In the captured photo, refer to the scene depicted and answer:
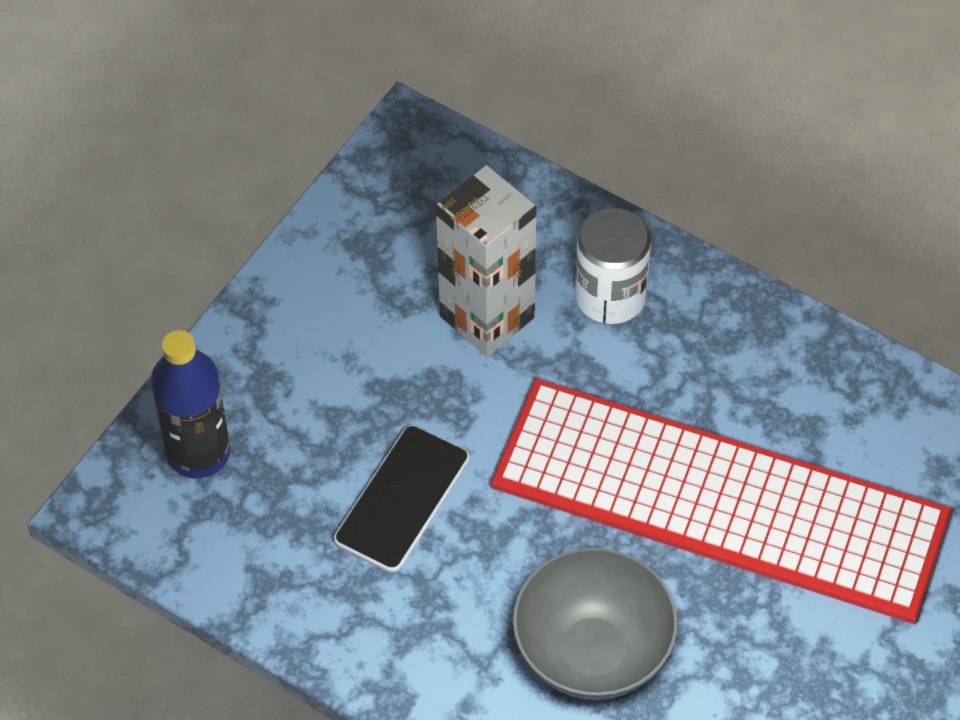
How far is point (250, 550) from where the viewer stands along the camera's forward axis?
272.0 cm

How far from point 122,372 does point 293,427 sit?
821 millimetres

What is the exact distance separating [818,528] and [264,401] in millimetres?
570

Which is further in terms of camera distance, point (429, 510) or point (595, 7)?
point (595, 7)

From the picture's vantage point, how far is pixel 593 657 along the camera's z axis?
8.701 feet

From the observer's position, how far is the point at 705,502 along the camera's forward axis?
8.941 feet

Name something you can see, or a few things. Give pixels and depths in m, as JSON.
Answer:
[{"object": "box", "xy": [486, 260], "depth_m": 2.684}, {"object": "bowl", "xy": [595, 623], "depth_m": 2.671}]

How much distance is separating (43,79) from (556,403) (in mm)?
1306

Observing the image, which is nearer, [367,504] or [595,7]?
[367,504]

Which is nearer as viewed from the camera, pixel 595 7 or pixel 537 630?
pixel 537 630

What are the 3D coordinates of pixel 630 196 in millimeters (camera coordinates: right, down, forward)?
(201, -218, 3706)

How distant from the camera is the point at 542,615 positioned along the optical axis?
2660 mm

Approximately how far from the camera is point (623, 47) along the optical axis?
3838 mm

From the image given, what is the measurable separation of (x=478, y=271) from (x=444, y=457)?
0.634 feet

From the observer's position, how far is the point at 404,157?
9.740ft

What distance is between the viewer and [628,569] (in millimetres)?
2656

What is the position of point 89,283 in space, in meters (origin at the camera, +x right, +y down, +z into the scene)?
(-0.511, -0.100, 3.640)

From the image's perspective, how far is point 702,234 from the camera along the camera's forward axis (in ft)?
12.05
